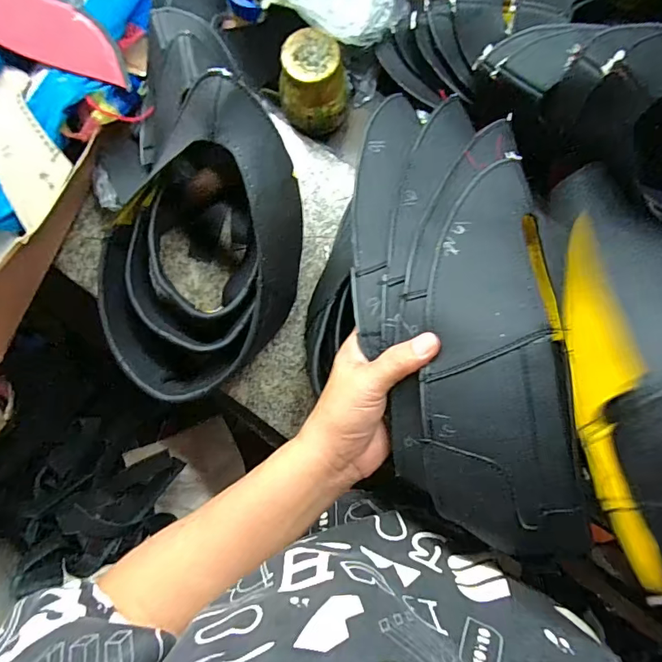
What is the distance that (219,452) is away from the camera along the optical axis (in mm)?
715

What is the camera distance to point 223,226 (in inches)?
18.28

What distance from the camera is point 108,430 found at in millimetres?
636

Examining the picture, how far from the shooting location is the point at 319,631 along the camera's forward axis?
0.208 metres

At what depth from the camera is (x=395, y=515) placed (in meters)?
0.336

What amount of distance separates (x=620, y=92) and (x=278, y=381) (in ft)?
1.266

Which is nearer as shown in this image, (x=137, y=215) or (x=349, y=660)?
(x=349, y=660)

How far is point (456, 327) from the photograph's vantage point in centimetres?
27.8

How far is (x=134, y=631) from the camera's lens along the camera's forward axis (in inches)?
8.59

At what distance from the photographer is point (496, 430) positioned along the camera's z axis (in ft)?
0.861

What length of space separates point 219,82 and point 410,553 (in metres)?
0.377

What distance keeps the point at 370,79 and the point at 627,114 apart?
258 millimetres

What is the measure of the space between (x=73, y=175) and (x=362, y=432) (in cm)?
35.3

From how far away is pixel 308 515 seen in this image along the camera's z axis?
30.9 cm

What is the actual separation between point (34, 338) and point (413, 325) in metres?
0.570

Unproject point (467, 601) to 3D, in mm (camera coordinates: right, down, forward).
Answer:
(89, 176, 285)

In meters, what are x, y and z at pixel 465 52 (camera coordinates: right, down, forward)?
(0.133, -0.275, 0.433)

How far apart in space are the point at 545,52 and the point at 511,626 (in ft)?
1.476

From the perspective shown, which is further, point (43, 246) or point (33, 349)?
point (33, 349)

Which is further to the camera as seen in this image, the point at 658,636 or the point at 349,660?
the point at 658,636

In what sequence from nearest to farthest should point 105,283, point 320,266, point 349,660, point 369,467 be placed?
1. point 349,660
2. point 369,467
3. point 105,283
4. point 320,266

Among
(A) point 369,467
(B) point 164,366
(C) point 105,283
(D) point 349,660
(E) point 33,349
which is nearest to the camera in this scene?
(D) point 349,660

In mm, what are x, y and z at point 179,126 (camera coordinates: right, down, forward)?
(-128, -174, 371)
